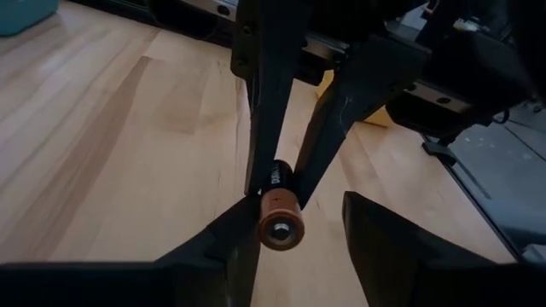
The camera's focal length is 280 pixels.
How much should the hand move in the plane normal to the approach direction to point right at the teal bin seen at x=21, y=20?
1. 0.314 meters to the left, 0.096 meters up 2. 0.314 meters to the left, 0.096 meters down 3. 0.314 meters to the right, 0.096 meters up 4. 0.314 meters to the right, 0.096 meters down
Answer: 1.
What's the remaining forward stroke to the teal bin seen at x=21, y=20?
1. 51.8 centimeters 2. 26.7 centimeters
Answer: 2.
